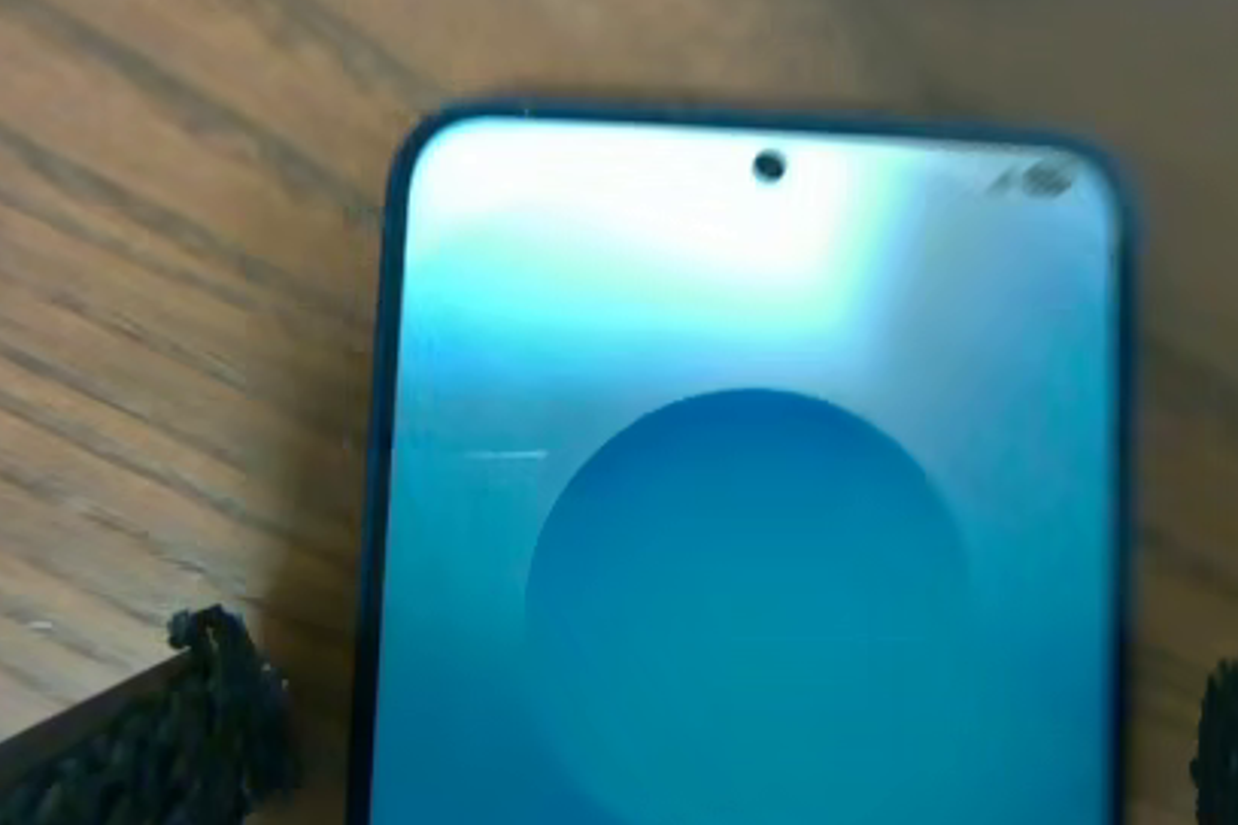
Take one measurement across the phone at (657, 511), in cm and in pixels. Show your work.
Real size ~ 7.7 cm
Opposite edges: (371, 504), (1126, 523)
Size in the image = sqrt((1126 - 371)**2 + (523 - 504)**2) = 755 px
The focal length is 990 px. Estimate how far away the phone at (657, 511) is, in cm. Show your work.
Depth = focal length * real size / size in the image = 990 * 7.7 / 755 = 10.1 cm
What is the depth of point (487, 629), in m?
0.10
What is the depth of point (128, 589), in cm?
10.0
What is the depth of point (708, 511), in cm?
9.8
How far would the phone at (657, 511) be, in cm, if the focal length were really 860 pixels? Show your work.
Depth = focal length * real size / size in the image = 860 * 7.7 / 755 = 8.8 cm
